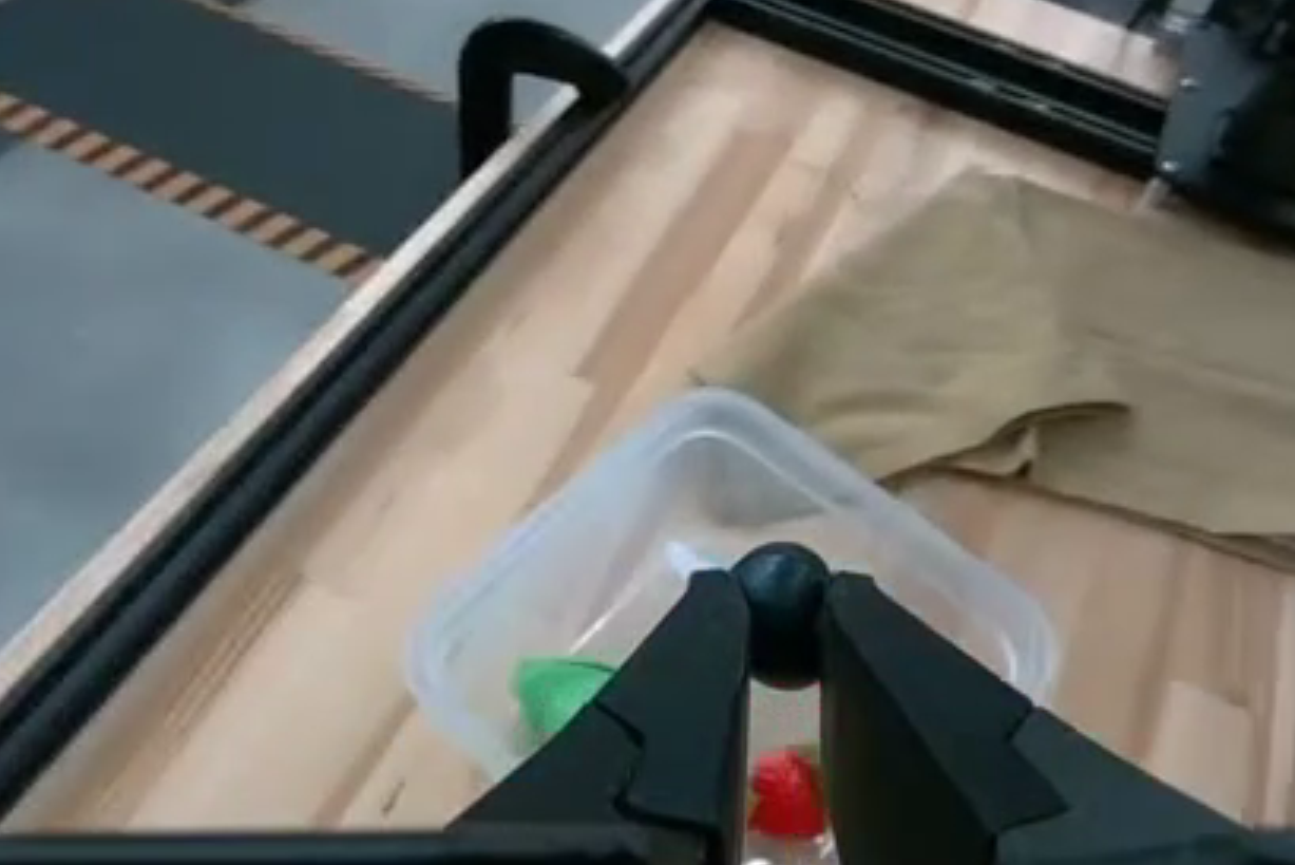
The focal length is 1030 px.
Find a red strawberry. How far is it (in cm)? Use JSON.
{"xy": [783, 815], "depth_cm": 35.0}
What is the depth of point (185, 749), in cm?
36.0
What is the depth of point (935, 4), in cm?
73.0
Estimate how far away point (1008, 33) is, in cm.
72.0
